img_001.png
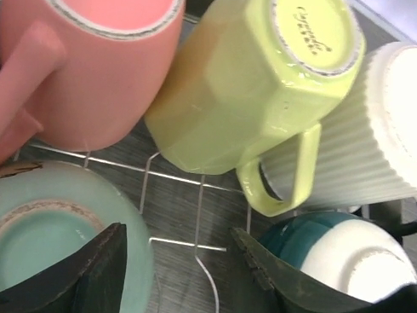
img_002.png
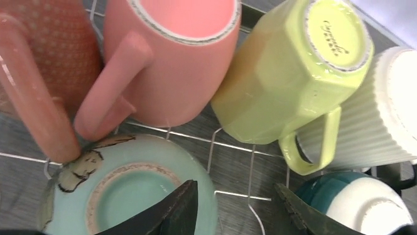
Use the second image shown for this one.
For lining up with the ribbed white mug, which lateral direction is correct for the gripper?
right
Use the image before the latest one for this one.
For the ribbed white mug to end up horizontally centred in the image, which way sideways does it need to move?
left
